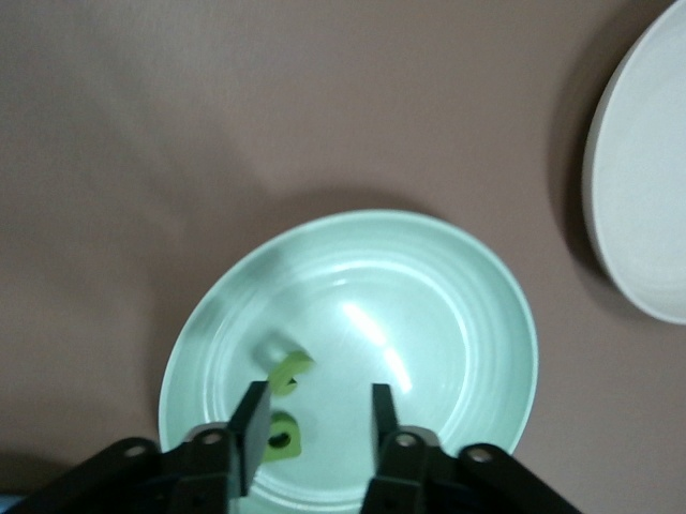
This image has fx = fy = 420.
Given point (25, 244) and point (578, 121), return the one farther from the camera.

Point (578, 121), it's more distant.

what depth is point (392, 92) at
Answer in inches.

8.0 in, roughly.

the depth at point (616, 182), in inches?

Roughly 9.8 in from the viewpoint.

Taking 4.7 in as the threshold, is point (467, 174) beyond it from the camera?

Yes.

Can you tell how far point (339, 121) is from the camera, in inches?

It's 7.9 in away.

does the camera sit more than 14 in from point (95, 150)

No.

